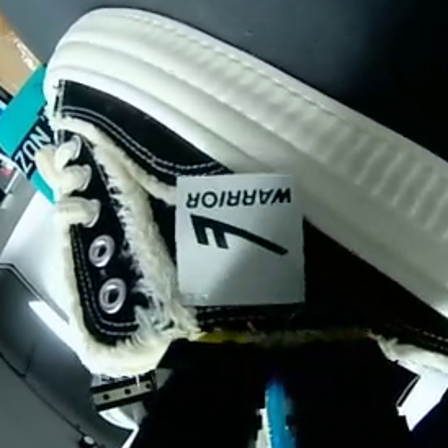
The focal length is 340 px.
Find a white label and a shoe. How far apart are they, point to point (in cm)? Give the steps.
White label: pixel (237, 223), depth: about 9.3 cm
Shoe: pixel (419, 260), depth: about 8.3 cm
Difference in the image plane: about 4.9 cm
Depth difference = 9.3 - 8.3 = 1.0 cm
Distance = sqrt(difference in the image plane^2 + depth difference^2) = sqrt(4.9^2 + 1.0^2) = 5.0 cm
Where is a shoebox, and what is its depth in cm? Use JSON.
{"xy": [20, 129], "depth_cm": 41.6}
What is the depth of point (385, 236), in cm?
8.8
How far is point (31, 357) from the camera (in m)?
2.558
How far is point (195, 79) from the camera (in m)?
0.105
